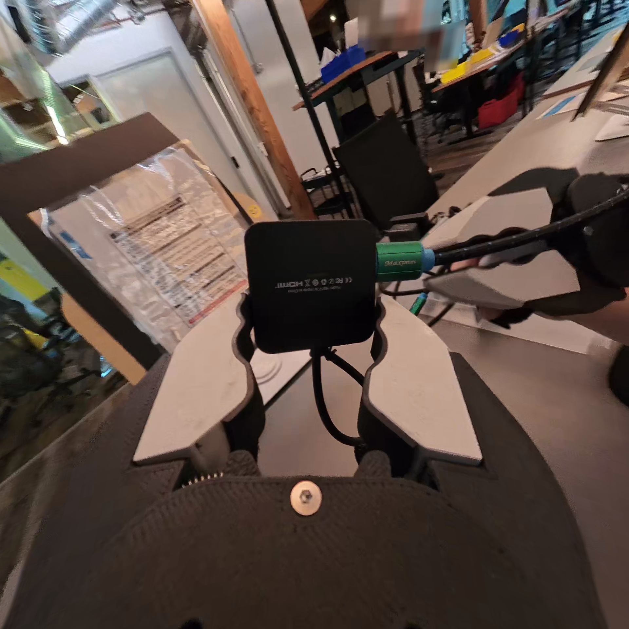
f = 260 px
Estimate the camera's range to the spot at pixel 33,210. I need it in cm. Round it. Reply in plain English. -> The spot at pixel 33,210 is at a depth of 38 centimetres.
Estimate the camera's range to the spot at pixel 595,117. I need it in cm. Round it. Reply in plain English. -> The spot at pixel 595,117 is at a depth of 94 centimetres.
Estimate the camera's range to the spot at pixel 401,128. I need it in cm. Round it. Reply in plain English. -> The spot at pixel 401,128 is at a depth of 112 centimetres.
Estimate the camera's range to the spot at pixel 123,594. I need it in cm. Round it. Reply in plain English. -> The spot at pixel 123,594 is at a depth of 4 centimetres.
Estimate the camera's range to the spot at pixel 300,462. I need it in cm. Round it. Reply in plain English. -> The spot at pixel 300,462 is at a depth of 40 centimetres.
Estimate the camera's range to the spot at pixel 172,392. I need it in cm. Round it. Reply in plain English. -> The spot at pixel 172,392 is at a depth of 8 centimetres.
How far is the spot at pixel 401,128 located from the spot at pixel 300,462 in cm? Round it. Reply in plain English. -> The actual distance between the spot at pixel 401,128 and the spot at pixel 300,462 is close to 130 centimetres.
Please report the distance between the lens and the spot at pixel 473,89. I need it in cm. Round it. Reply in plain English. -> The depth at the spot at pixel 473,89 is 356 centimetres.
